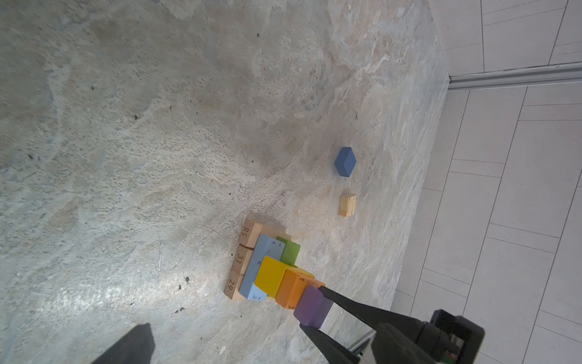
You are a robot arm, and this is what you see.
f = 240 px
From this vantage point, how far off is the spot at pixel (x=126, y=156)?
Answer:
roughly 15.1 centimetres
From this vantage point, how far off is the spot at pixel (x=452, y=128)?
Answer:
roughly 83.5 centimetres
From this vantage point, how far off is the spot at pixel (x=484, y=88)?
Answer:
roughly 80.5 centimetres
From this vantage point, how far off is the spot at pixel (x=521, y=280)?
Answer:
roughly 70.5 centimetres
